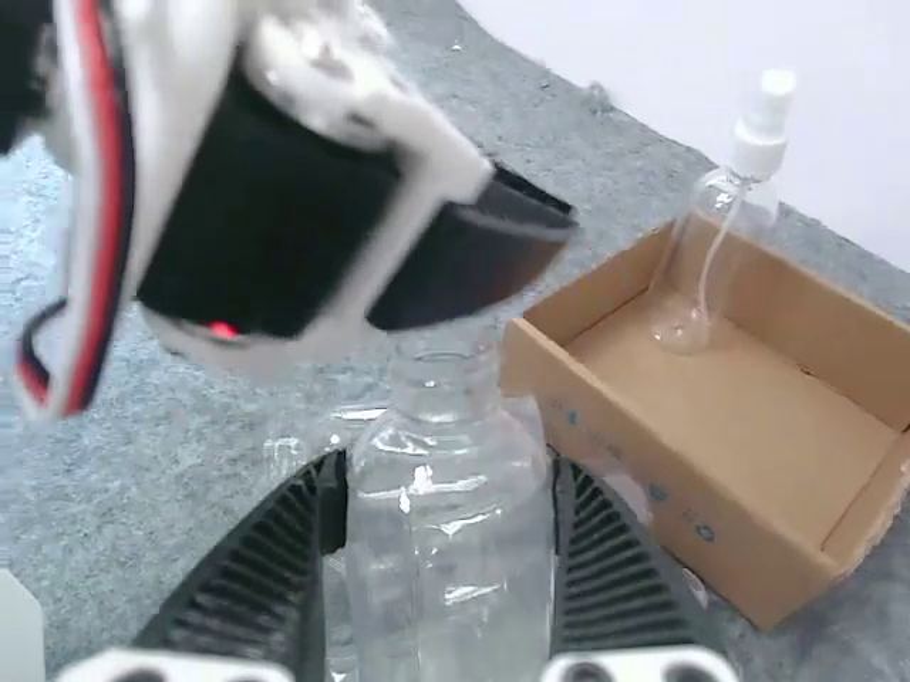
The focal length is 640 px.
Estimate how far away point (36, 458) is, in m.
0.275
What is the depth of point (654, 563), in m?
0.093
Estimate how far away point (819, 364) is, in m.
0.348
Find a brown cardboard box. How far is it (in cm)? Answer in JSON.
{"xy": [765, 441], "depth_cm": 31.9}
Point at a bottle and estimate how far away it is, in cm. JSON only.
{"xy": [734, 199], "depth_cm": 29.8}
